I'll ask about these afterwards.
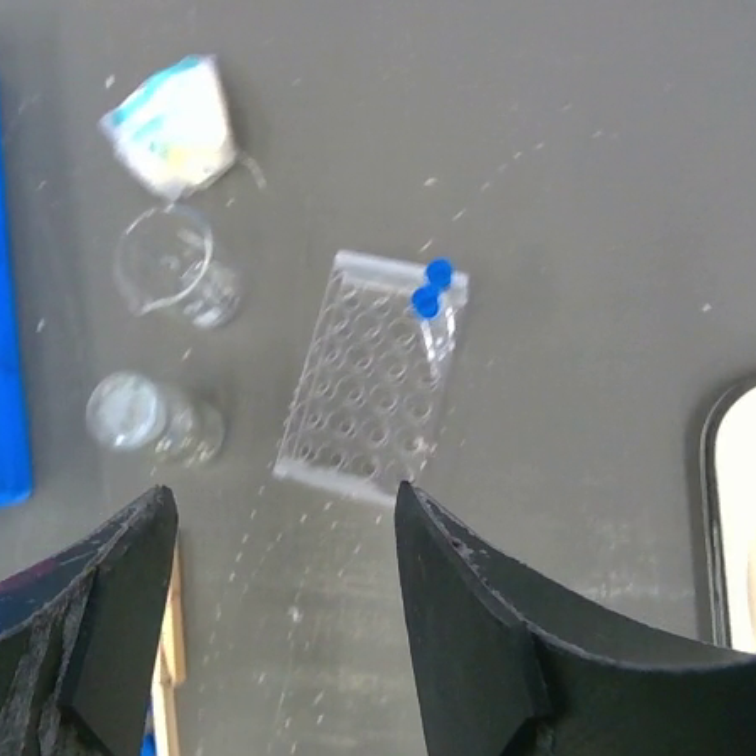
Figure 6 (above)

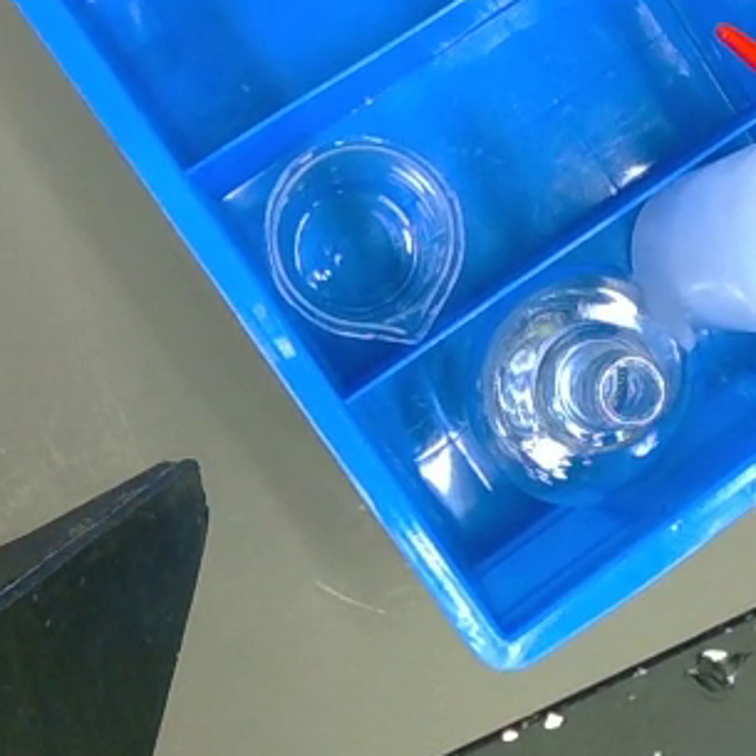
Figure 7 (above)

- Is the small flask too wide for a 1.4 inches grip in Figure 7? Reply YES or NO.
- YES
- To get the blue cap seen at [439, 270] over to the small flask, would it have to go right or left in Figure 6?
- left
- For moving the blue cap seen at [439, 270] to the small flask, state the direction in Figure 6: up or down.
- down
